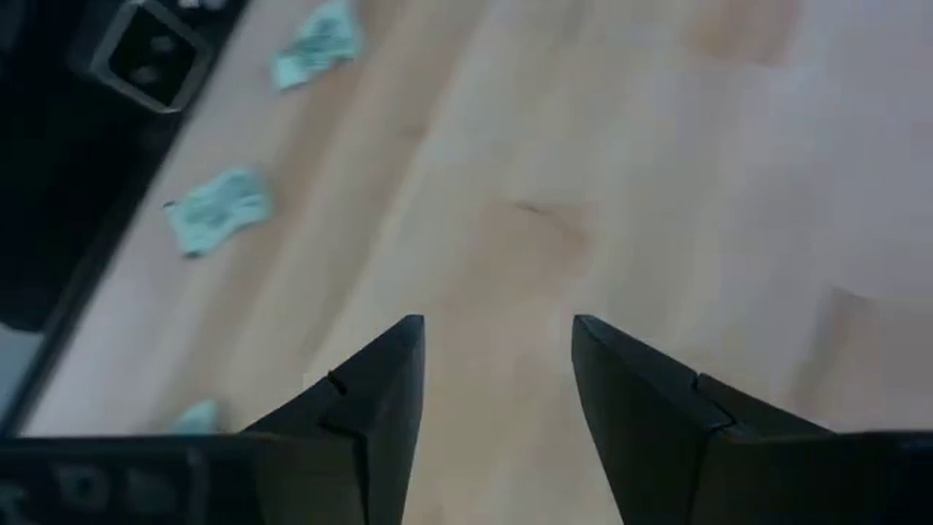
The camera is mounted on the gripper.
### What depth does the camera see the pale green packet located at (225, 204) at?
24.0 centimeters.

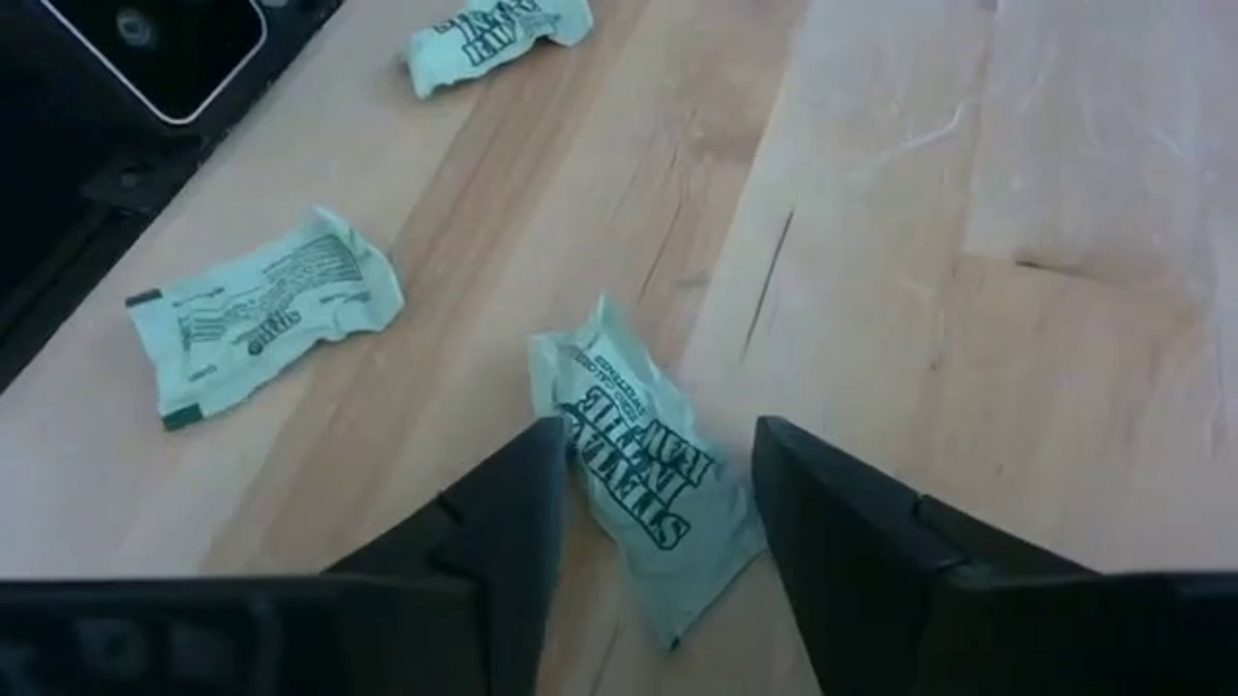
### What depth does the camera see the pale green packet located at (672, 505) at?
10.4 centimeters.

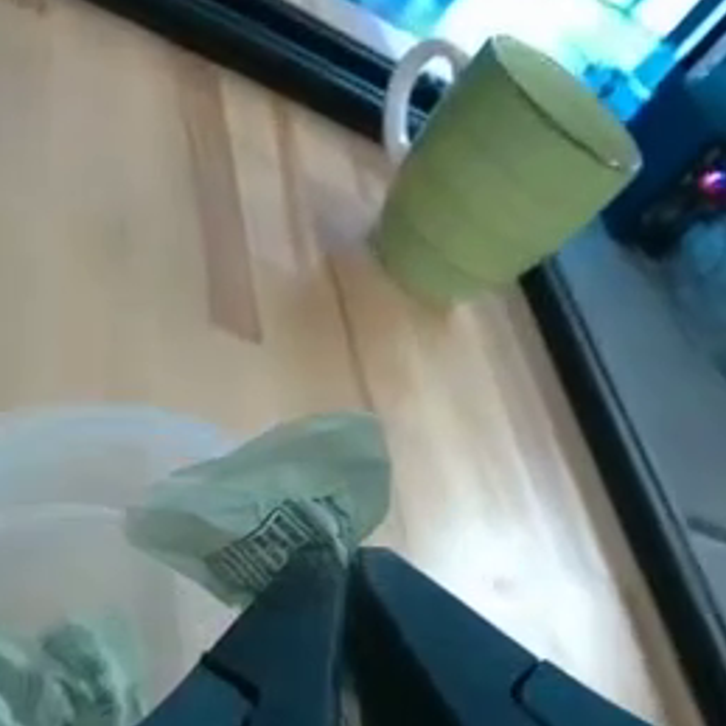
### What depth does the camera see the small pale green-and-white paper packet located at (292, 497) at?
12.5 centimeters.

